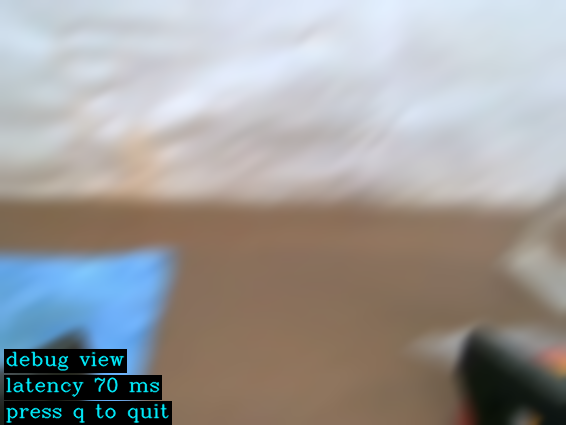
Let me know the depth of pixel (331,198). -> About 25.8 inches
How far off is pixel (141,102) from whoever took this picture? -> About 21.6 inches
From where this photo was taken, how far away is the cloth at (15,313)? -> About 13.5 inches
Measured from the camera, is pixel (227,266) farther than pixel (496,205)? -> No
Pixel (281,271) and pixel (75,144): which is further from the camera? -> Pixel (75,144)
